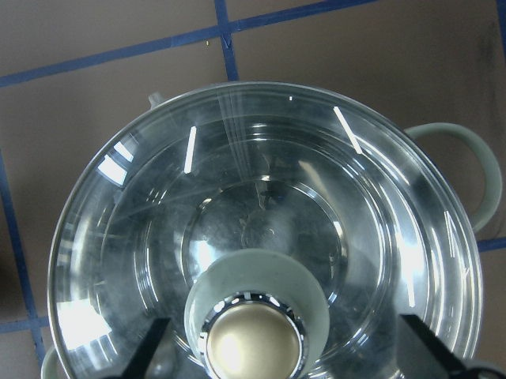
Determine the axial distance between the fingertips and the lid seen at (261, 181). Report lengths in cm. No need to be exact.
Approximately 14 centimetres.
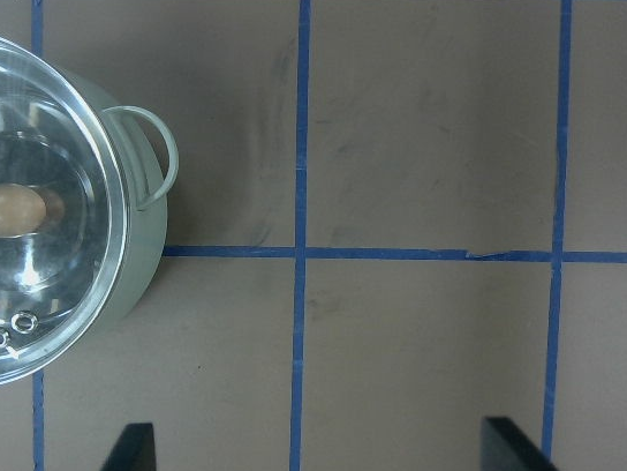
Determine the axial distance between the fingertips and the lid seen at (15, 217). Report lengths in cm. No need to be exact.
Approximately 26 centimetres.
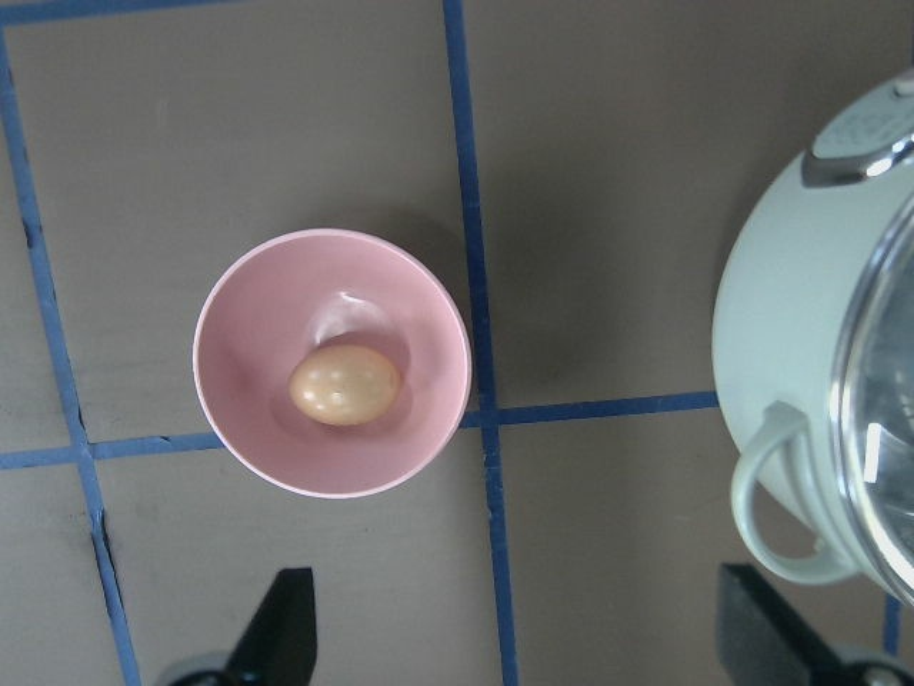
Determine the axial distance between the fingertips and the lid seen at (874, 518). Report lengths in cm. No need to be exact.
Approximately 9 centimetres.
